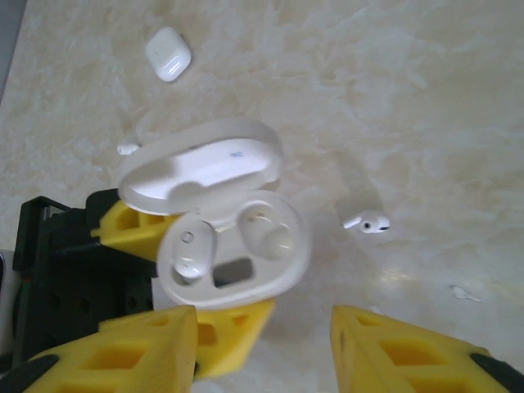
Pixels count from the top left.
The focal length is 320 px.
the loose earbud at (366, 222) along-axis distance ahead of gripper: 115 millimeters.
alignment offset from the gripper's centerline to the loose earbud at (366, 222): Right by 68 millimeters, down by 33 millimeters.
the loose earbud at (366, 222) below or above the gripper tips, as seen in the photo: Above.
